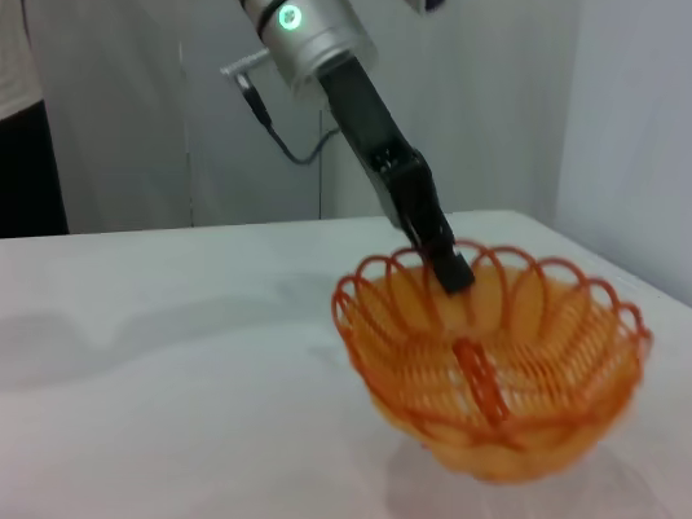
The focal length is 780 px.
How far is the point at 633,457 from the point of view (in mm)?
470

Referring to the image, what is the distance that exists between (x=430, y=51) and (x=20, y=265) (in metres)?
0.72

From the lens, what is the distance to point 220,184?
6.069 feet

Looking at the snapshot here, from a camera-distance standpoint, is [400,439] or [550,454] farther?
[400,439]

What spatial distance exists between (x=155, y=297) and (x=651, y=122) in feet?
1.60

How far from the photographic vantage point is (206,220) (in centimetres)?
188.1

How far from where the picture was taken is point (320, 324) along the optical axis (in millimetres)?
619

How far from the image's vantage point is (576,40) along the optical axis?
84.8cm

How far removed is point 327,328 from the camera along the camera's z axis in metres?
0.61

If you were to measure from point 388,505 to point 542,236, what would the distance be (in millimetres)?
506

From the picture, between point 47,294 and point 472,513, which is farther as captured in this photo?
point 47,294

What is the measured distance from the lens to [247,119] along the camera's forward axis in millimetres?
1791

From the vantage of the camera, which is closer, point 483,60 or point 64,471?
point 64,471

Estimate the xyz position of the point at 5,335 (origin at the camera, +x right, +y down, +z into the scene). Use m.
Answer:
(-0.246, 0.055, 0.576)

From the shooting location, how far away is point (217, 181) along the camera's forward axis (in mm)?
1847

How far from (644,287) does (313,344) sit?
337mm

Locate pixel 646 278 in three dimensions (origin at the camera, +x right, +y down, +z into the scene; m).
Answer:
(0.297, 0.019, 0.775)

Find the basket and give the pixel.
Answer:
[494, 357]
